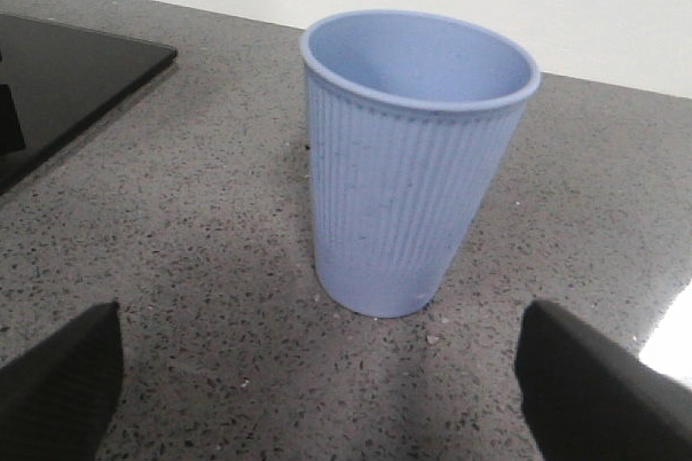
need to line up on the pale blue ribbed cup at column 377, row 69, how much each way
1. right: 0.021 m, up: 0.037 m
2. right: 0.021 m, down: 0.037 m
3. left: 0.021 m, up: 0.037 m
4. left: 0.021 m, down: 0.037 m
1.

Along the line the hand is pointing, how far ahead of the fingertips does the pale blue ribbed cup lie?
1. 0.132 m
2. 0.493 m
3. 0.255 m
1.

